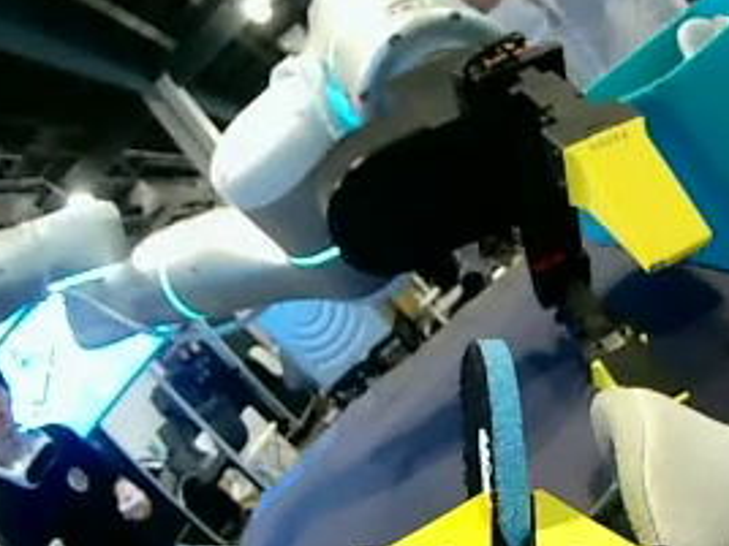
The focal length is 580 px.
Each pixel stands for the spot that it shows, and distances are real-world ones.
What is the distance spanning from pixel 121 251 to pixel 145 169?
7.35 meters

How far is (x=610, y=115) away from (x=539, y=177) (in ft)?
0.24

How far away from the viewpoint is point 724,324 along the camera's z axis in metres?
0.28

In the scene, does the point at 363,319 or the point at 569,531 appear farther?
the point at 363,319

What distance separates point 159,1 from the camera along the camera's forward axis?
5870 millimetres

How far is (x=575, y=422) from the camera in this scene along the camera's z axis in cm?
34.2

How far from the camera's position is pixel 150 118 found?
696.1 centimetres

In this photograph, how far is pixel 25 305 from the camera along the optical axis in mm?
572

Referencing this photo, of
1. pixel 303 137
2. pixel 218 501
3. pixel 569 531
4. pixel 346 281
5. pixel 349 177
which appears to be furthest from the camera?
pixel 218 501

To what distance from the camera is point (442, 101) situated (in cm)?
23.1

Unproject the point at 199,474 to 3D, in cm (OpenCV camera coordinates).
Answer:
(-114.9, 129.0, 354.6)

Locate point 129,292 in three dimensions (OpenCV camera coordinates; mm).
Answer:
(-250, 18, 568)

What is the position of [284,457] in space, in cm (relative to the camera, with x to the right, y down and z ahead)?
(-62.3, 130.4, 396.8)

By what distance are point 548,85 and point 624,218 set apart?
0.190 feet

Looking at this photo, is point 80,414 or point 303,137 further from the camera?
point 80,414

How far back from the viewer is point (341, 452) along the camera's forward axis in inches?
29.23

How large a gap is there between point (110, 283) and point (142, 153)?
7.33 metres

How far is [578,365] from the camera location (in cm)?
40.0

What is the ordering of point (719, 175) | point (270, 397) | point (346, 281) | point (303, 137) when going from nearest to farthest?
point (719, 175) < point (303, 137) < point (346, 281) < point (270, 397)

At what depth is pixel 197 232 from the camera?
1.681ft

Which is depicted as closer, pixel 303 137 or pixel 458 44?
pixel 458 44

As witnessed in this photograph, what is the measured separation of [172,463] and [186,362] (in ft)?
3.48

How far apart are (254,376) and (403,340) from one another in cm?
156.6
